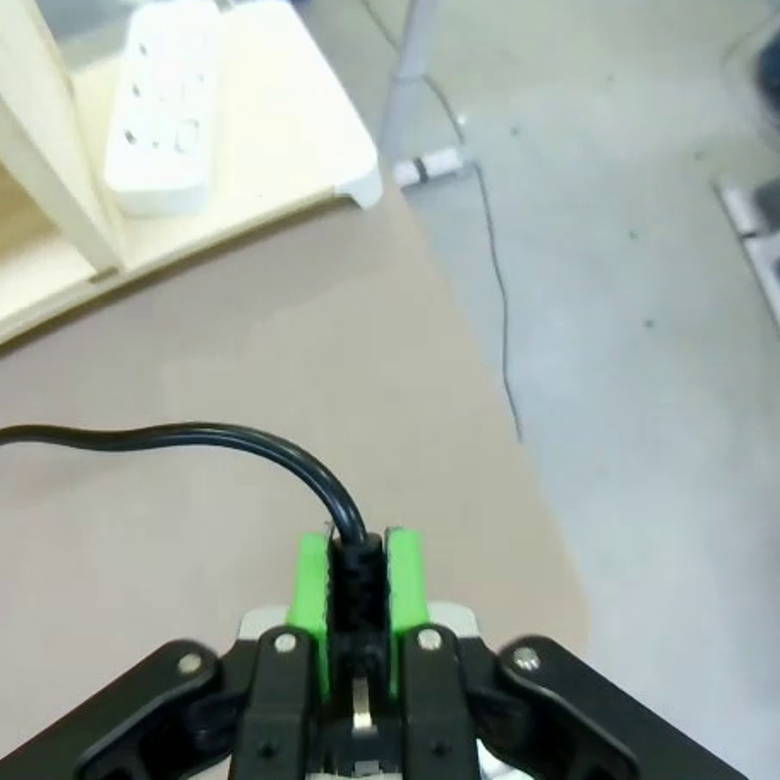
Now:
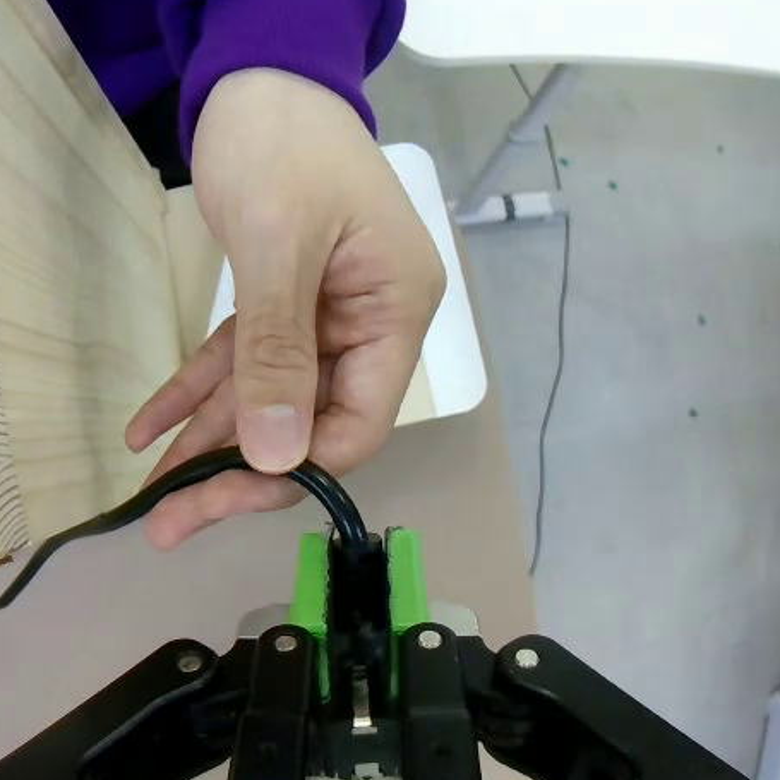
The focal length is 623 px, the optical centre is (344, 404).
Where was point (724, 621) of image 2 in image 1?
[740, 523]
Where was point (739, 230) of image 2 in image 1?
[648, 147]
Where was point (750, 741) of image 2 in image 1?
out of view
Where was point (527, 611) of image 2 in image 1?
[487, 386]
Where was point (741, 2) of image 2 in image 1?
out of view
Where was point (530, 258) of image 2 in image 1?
[452, 211]
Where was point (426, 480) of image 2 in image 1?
[346, 271]
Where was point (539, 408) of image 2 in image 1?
[494, 349]
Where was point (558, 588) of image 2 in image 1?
[560, 524]
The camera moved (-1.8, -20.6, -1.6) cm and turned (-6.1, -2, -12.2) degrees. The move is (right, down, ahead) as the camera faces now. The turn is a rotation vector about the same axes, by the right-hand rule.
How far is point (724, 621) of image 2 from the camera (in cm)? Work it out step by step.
Same point in image 1: (740, 523)
Lens distortion: too large to triangulate
Estimated depth ≈ 140.3 cm
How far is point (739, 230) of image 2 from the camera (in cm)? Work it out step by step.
Same point in image 1: (648, 147)
Lens distortion: too large to triangulate
Estimated depth ≈ 144.4 cm
